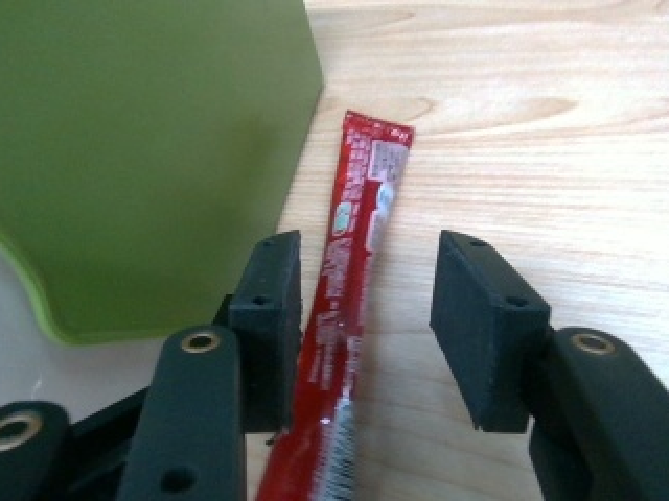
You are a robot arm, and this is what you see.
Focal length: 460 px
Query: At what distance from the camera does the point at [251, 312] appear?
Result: 7.3 centimetres
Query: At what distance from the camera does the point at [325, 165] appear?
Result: 17.8 centimetres
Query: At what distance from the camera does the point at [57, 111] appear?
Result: 7.3 centimetres
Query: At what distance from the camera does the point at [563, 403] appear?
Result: 6.3 centimetres
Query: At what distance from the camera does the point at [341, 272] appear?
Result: 13.4 centimetres
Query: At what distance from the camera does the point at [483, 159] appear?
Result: 16.4 centimetres
